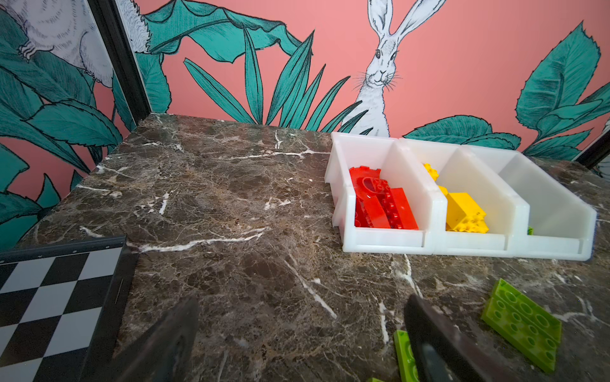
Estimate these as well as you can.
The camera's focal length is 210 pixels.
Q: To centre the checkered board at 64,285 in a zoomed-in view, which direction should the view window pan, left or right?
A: left
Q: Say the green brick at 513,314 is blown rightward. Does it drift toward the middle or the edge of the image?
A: the edge
